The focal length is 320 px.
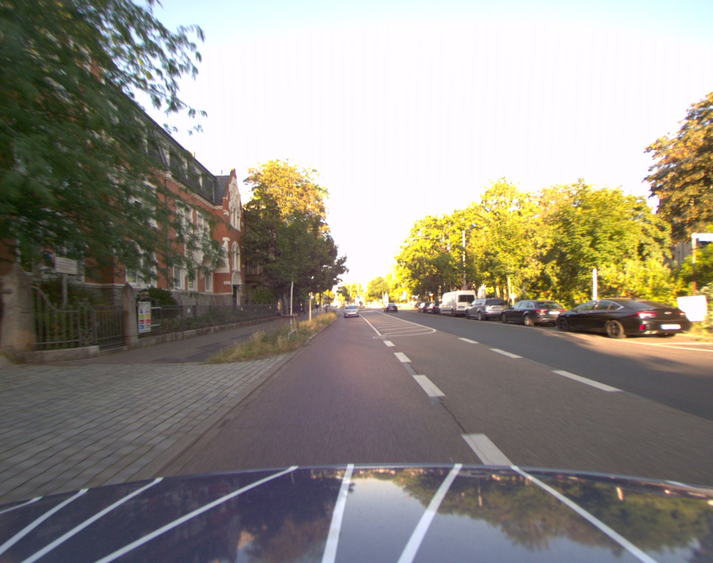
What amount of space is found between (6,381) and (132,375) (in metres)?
2.09

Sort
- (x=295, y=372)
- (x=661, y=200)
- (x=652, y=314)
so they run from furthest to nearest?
(x=661, y=200), (x=652, y=314), (x=295, y=372)

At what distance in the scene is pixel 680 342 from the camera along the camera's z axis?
952cm

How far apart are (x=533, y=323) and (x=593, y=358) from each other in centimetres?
1048

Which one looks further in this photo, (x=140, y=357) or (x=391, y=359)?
(x=140, y=357)

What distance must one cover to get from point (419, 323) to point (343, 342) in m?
7.31

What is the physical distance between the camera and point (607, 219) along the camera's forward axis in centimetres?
1510

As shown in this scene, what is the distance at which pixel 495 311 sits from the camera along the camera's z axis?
22.5 meters

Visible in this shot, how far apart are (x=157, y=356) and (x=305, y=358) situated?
4416 mm

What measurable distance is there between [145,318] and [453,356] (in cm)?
974

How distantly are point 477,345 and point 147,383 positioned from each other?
871cm

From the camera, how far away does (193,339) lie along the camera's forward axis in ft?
43.7

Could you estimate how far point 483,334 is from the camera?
12447 millimetres

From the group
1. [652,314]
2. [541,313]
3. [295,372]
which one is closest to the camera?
[295,372]

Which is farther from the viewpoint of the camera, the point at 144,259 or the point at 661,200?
the point at 661,200

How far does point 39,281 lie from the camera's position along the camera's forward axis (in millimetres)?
11252

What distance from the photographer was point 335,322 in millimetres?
27910

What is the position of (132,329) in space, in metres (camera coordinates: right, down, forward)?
(-6.88, 1.47, 9.57)

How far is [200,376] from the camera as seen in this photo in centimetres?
692

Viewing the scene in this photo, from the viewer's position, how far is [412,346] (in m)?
9.92

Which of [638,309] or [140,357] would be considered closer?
[140,357]

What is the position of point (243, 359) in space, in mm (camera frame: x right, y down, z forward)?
(-3204, 2219, 8799)

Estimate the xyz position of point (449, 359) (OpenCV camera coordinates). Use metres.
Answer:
(2.30, 1.94, 7.78)
